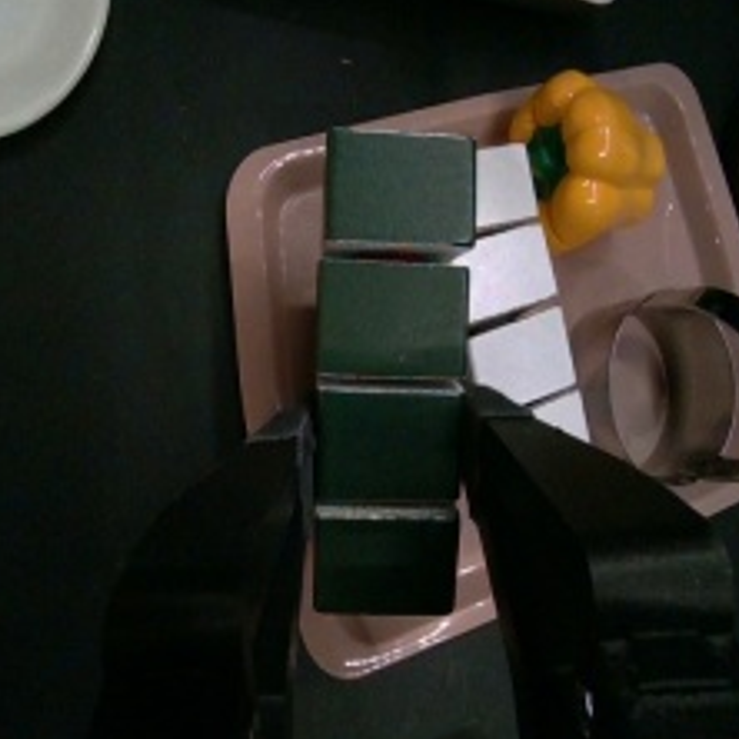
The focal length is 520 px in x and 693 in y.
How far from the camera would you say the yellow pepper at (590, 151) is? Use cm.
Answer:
16.4 cm
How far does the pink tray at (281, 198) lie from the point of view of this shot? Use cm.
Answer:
18.3 cm
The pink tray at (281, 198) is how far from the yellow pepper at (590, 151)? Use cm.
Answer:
10.3 cm
